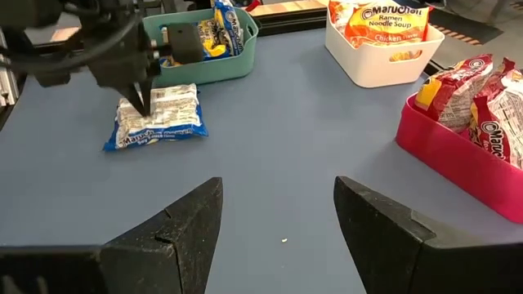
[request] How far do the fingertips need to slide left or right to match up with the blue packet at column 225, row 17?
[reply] 6.3 centimeters left, approximately.
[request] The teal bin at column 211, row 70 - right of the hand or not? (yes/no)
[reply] No.
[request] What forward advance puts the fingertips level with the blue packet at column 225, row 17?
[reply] Looks like 37.0 centimeters.
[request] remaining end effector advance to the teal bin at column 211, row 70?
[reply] Roughly 37.4 centimeters ahead of the tips.
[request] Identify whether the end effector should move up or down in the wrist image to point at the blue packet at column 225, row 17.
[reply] It's up.
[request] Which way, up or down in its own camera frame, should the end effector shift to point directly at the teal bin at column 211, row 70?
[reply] Go up to aim at the teal bin at column 211, row 70.
